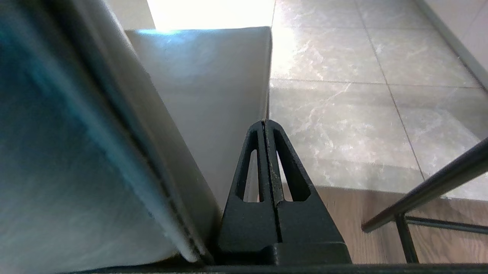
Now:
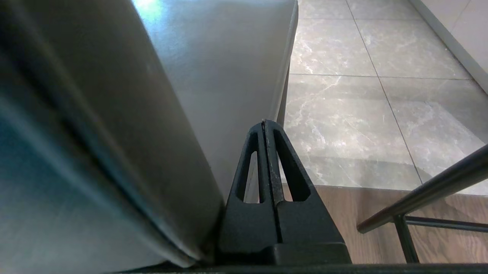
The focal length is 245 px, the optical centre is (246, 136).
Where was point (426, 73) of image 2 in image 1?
[436, 81]
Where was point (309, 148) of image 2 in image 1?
[317, 151]
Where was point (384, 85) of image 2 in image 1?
[393, 93]
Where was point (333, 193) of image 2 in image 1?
[339, 195]
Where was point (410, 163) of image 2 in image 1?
[416, 168]
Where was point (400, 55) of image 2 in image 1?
[410, 63]
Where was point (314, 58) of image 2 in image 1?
[325, 65]
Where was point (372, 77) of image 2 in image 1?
[381, 84]
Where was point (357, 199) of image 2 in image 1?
[362, 201]
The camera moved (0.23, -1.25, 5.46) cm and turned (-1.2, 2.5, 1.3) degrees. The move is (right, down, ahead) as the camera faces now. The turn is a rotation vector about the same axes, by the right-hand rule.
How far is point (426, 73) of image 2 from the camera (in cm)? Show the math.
In image 1: (436, 81)
Lens distortion: small
Corrected for the turn = (436, 81) rotated by (1.2, -2.5, -1.3) degrees = (419, 73)
Parallax in x = 419 - 426 = -7 px, too small to triangulate
Depth ~ 119.0 cm
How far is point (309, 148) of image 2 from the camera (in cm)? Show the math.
In image 1: (317, 151)
Lens distortion: small
Corrected for the turn = (317, 151) rotated by (1.2, -2.5, -1.3) degrees = (306, 144)
Parallax in y = 144 - 148 = -4 px, too small to triangulate
Depth ~ 90.8 cm
